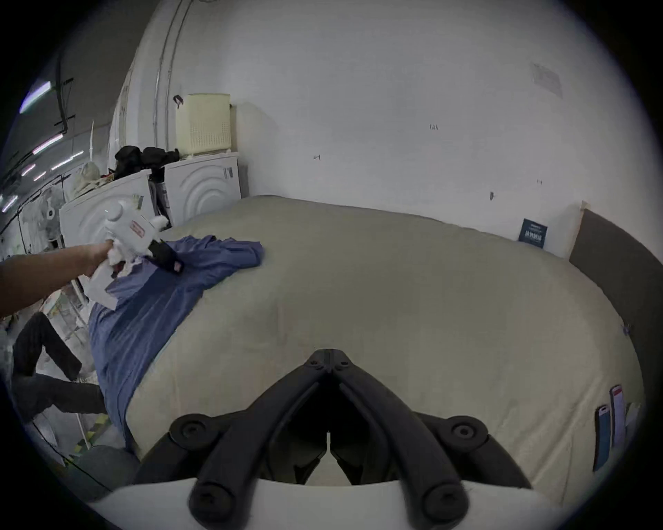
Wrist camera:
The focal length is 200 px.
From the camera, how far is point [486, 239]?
~666 mm
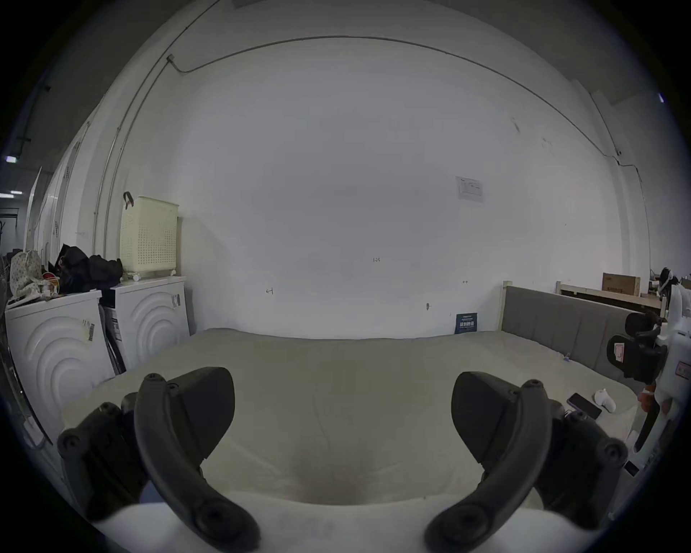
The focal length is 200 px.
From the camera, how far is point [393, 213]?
~1160 mm
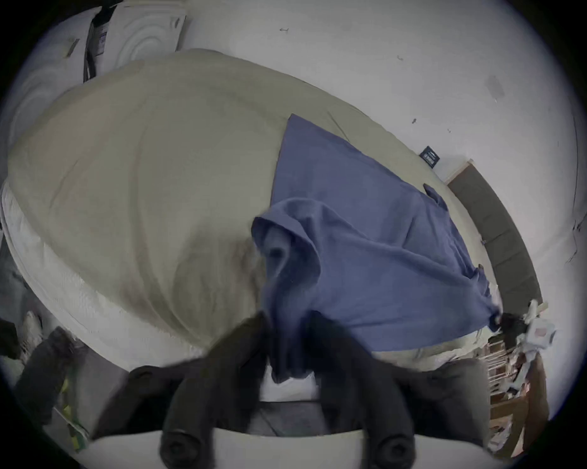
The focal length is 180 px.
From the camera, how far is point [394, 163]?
~437 mm
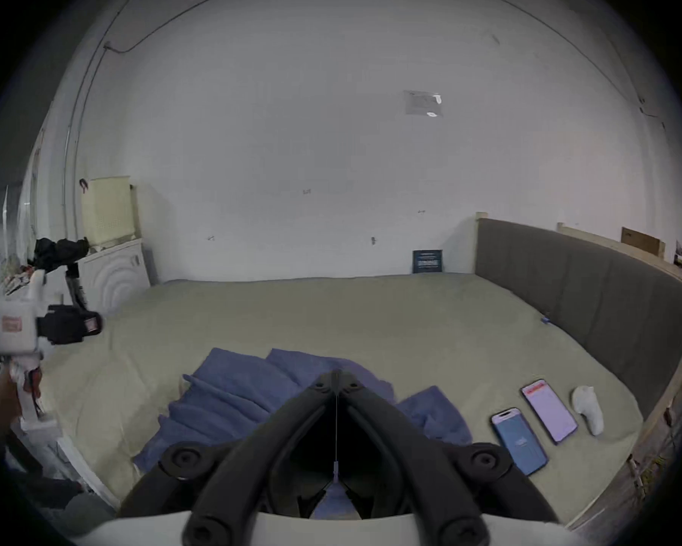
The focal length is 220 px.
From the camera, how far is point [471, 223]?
~1084 mm
